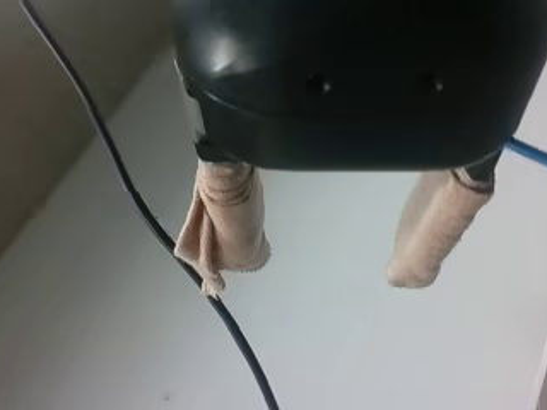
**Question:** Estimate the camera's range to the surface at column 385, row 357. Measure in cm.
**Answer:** 95.9

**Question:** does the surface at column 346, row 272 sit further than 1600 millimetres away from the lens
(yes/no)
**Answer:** No.

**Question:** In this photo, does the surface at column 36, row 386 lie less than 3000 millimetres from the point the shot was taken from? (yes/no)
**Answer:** Yes.

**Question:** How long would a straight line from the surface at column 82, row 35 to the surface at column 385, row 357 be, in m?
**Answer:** 1.810

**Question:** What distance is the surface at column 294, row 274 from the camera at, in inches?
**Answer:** 47.6

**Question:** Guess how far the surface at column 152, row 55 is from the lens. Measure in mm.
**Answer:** 2473

